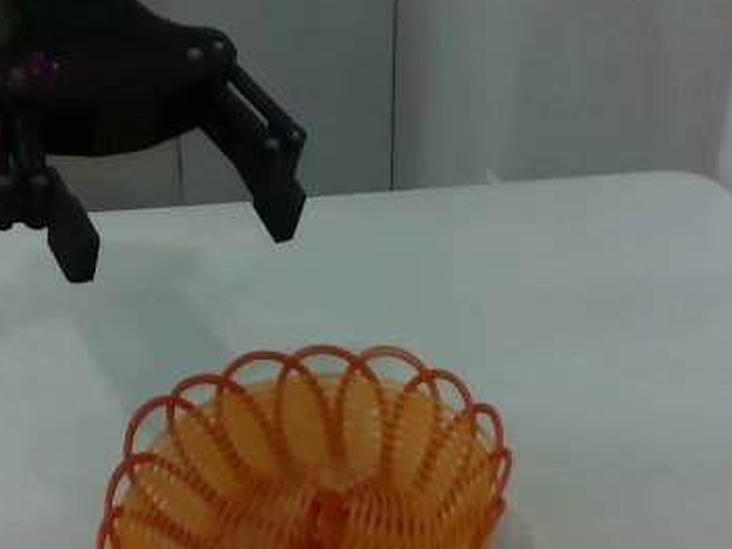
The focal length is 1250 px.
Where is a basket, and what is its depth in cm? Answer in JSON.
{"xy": [304, 512], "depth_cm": 49.8}
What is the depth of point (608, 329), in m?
0.661
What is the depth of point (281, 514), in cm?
49.7
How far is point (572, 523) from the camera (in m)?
0.514
